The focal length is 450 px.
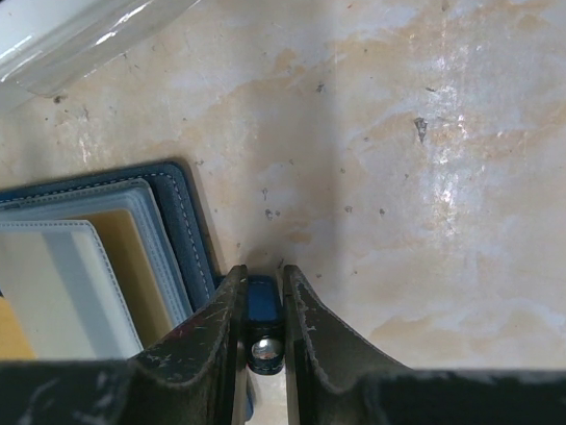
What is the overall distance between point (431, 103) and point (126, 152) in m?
0.093

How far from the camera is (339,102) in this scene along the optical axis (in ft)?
0.421

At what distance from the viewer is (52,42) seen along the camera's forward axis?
68mm

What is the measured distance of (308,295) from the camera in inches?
4.48

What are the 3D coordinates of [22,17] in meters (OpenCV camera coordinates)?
(-0.039, -0.029, 0.066)

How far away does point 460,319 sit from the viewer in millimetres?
151

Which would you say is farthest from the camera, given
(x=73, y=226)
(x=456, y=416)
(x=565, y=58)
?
(x=73, y=226)

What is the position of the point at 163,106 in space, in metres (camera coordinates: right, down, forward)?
(-0.036, -0.032, 0.134)

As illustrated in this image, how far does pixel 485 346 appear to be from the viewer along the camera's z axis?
154mm

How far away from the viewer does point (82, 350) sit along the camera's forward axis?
158mm

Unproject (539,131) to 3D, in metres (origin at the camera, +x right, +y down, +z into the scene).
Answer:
(0.072, -0.023, 0.125)

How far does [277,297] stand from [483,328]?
7.1 cm

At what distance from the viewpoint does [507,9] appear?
11.5cm

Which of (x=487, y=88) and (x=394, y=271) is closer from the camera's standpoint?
(x=487, y=88)

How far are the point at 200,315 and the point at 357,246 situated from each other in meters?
0.063

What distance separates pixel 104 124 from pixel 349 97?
75 millimetres

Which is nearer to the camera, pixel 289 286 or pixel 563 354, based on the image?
pixel 289 286

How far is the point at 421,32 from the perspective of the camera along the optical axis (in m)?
0.119

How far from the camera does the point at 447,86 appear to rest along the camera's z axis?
0.405 feet

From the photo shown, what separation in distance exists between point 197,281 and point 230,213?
2.5cm

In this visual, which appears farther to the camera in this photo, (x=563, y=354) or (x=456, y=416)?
(x=563, y=354)

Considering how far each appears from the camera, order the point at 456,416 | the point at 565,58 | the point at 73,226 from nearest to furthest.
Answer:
1. the point at 456,416
2. the point at 565,58
3. the point at 73,226
